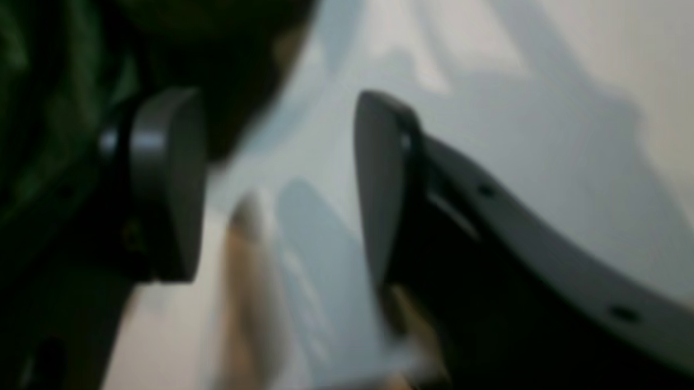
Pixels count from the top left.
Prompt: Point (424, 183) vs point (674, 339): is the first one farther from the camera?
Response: Yep

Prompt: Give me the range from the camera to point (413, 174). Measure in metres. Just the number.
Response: 0.085

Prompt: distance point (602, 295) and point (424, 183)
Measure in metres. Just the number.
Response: 0.033

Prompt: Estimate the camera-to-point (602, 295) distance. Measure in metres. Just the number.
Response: 0.062

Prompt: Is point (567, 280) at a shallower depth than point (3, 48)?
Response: Yep

